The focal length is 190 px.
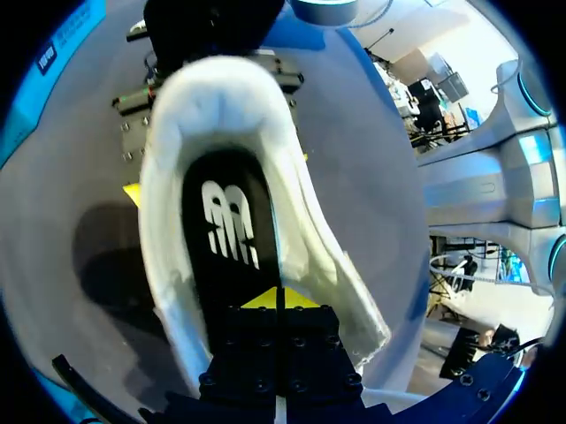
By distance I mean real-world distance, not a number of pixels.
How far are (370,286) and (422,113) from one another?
2399 millimetres

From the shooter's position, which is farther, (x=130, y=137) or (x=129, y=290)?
(x=129, y=290)

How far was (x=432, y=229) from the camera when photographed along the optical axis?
550 mm

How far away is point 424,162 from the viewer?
1.748ft

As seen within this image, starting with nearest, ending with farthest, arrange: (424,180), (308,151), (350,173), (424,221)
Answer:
(308,151) < (350,173) < (424,221) < (424,180)

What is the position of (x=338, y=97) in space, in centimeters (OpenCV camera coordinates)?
(8.0, -16.7, 21.7)

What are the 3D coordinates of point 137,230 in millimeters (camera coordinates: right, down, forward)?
(-119, 12, 121)

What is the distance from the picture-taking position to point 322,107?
0.203 metres

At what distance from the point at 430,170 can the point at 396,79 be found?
2.387 meters

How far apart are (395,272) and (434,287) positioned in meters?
2.415

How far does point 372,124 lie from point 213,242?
27.3cm

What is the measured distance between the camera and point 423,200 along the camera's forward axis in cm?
28.2

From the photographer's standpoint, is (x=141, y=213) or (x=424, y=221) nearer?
(x=141, y=213)

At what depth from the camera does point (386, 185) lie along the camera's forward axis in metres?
0.234

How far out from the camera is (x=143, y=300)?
11.6cm

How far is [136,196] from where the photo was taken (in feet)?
0.279

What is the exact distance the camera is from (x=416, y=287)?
10.18 inches

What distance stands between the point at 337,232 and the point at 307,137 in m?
0.108

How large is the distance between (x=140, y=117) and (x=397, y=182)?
0.317 meters

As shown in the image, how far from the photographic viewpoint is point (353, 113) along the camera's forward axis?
0.224 meters

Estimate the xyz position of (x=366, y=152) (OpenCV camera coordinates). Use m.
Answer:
(0.115, -0.086, 0.224)

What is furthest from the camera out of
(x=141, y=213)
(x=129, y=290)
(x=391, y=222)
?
(x=391, y=222)

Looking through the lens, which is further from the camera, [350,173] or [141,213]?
[350,173]
